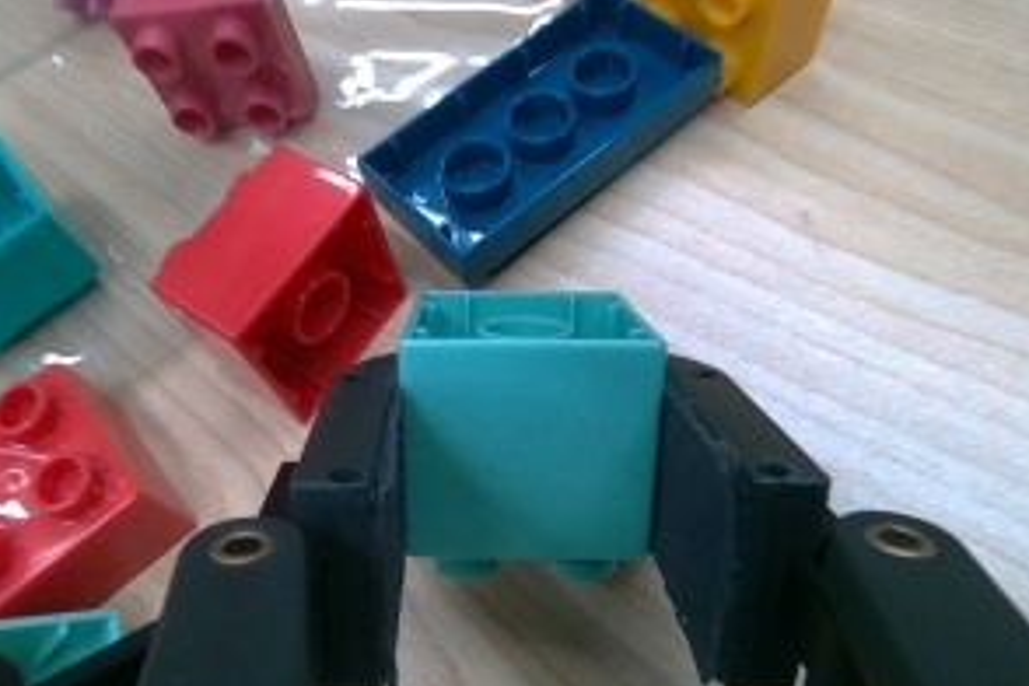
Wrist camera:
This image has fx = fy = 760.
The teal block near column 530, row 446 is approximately 26 mm in width.
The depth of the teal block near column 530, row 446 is 81 mm.
